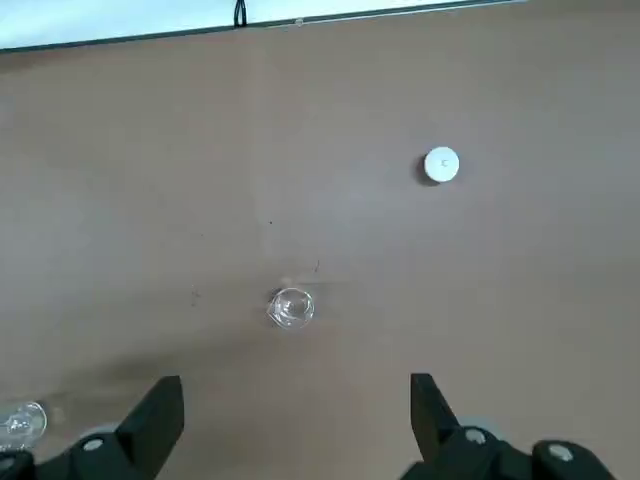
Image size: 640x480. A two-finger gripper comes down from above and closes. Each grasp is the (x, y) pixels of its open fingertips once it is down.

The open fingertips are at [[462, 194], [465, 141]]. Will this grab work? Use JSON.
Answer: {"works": false, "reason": "misses"}

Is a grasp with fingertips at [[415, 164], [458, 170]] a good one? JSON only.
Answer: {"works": true}

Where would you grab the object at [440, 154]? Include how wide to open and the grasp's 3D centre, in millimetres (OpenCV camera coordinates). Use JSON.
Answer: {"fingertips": [[413, 160], [462, 169]], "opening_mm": 77, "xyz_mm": [180, -118, 596]}

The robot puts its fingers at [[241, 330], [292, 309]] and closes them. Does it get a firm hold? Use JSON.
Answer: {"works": false, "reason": "finger_hits_object"}

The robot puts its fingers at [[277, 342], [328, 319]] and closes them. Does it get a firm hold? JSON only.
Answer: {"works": false, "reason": "misses"}

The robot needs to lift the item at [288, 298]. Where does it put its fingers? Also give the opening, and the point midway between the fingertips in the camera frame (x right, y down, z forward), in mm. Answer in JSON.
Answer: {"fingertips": [[267, 296], [318, 314]], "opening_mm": 84, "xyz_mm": [-44, 99, 600]}

